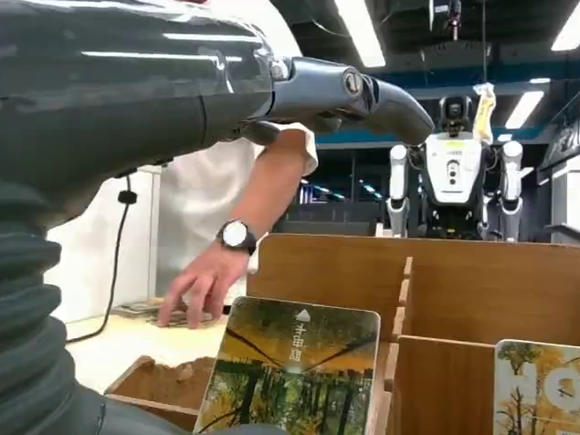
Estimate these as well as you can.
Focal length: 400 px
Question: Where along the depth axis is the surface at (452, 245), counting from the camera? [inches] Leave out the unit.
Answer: 8.3

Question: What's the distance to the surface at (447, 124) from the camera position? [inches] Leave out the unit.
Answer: 81.3

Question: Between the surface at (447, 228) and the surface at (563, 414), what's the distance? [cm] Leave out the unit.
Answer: 208.9

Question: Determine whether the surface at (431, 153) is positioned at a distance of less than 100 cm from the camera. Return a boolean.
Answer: False

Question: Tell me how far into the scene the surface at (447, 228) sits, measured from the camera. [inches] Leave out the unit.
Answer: 80.3

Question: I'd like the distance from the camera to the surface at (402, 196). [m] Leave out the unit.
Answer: 2.013

